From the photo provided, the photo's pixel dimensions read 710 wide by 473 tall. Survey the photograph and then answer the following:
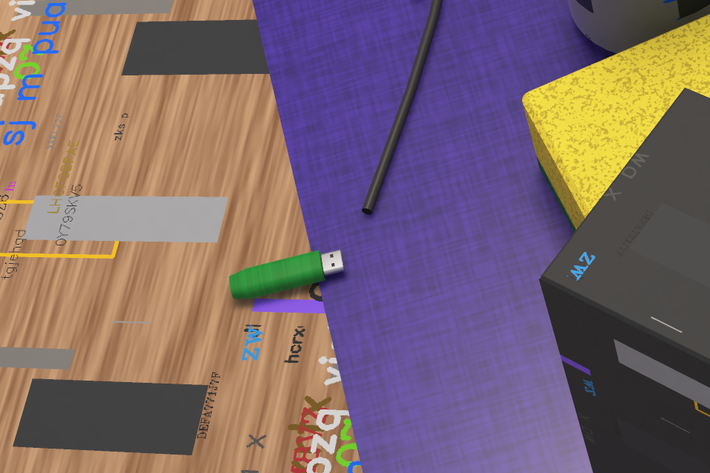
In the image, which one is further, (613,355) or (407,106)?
(407,106)

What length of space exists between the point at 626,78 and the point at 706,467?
0.181m

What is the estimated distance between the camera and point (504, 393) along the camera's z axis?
0.596m

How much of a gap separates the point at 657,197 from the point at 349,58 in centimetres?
26.4

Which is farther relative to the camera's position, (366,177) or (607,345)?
(366,177)

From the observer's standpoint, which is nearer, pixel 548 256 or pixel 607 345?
pixel 607 345

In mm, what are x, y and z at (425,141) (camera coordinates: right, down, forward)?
(24, -32, 658)

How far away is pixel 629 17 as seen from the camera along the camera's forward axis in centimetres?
63.3

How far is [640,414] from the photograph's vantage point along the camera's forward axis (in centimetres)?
45.8

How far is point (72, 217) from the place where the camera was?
67.6 centimetres

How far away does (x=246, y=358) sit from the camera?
62.6 cm

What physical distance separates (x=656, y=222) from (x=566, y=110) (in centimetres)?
17.3

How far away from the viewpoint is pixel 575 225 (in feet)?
2.011

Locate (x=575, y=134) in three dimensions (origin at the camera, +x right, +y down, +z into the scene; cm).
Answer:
(6.8, -3.2, 59.8)

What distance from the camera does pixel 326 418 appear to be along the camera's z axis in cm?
60.6

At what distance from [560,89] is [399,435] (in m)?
0.120

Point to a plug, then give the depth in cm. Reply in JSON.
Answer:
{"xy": [285, 274], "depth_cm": 63.2}

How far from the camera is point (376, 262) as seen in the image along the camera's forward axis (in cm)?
63.5
